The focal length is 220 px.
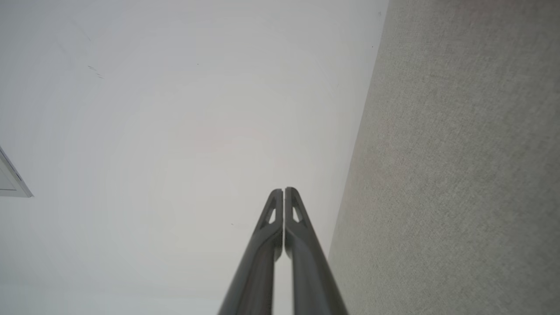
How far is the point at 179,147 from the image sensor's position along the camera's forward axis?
552 millimetres

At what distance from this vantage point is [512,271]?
0.12 metres

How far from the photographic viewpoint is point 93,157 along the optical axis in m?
0.55

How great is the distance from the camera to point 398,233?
0.801 feet

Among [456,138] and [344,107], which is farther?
[344,107]

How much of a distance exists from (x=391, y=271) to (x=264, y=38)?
483mm

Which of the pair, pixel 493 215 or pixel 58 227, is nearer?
pixel 493 215

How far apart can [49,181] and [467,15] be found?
885mm

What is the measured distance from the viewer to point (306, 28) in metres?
0.47

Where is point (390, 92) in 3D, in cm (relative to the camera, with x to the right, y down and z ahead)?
(14.8, -8.6, 28.0)

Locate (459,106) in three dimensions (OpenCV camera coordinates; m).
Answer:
(0.143, -0.041, 0.165)

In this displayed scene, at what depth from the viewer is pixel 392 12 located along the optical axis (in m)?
0.29

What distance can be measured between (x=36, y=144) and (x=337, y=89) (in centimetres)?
76.8

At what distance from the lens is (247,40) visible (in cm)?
46.7

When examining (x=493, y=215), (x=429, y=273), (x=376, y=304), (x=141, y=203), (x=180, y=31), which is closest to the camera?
(x=493, y=215)

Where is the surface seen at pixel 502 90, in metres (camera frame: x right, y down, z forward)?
(0.145, -0.044, 0.131)

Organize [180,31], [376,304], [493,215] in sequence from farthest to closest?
[180,31]
[376,304]
[493,215]

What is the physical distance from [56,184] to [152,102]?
373 mm

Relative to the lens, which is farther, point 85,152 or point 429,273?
point 85,152

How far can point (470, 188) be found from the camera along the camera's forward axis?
0.507 ft

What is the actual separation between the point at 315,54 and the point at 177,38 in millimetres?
305

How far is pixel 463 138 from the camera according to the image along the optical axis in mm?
161
